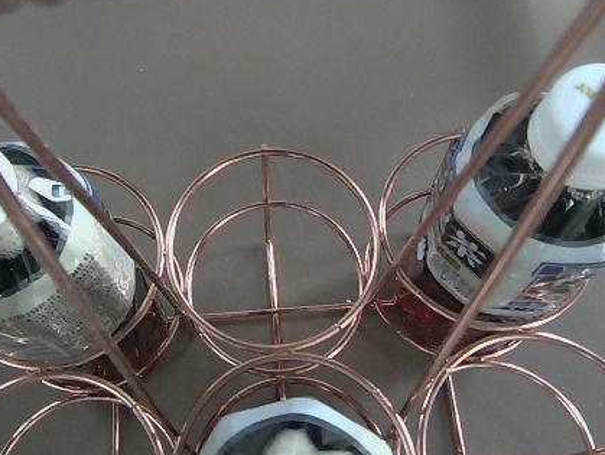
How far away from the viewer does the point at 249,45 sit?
Roughly 17.6 in from the viewpoint.
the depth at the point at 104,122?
The depth is 16.6 in.
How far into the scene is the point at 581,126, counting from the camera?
The point at 581,126 sits about 4.6 in away.
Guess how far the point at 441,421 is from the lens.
About 14.1 in from the camera.
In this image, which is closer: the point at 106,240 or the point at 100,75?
The point at 106,240 is nearer.
